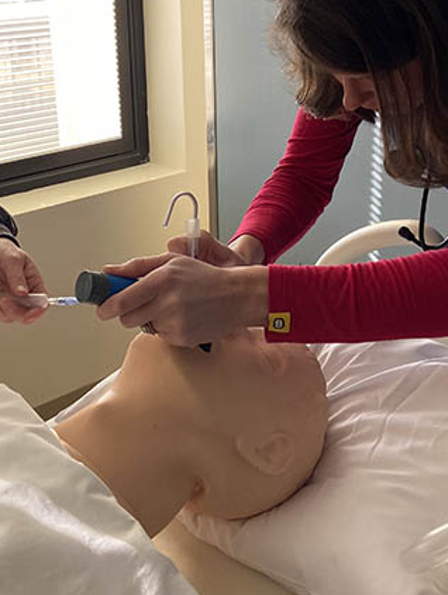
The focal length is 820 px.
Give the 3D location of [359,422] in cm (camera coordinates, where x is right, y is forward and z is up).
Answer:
(23, 144, -21)

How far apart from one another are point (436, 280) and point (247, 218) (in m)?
0.55

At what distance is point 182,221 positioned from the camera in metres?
2.82

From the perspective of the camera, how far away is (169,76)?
2.80 m

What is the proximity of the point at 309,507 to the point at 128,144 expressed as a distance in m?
1.90

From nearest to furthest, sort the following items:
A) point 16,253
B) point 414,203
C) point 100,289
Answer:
point 100,289 → point 16,253 → point 414,203

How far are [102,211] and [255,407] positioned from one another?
1458mm

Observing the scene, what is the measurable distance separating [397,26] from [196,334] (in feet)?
1.60

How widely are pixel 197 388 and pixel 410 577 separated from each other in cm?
39

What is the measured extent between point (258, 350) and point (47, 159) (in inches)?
63.6

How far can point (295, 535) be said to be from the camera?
1.26 m

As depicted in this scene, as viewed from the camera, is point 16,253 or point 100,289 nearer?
point 100,289

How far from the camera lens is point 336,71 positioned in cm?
108

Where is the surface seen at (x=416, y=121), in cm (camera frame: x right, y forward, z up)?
(26, 112, 24)

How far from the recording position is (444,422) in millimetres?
1355

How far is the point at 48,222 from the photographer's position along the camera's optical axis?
248 centimetres

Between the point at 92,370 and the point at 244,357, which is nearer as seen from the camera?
the point at 244,357

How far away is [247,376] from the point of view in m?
1.32

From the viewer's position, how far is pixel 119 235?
270 centimetres

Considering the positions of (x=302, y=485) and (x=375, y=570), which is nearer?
(x=375, y=570)

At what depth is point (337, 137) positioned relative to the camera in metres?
1.64

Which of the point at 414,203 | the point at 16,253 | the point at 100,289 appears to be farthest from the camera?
the point at 414,203

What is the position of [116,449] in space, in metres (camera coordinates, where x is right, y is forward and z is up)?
(-0.16, 1.25, -0.23)
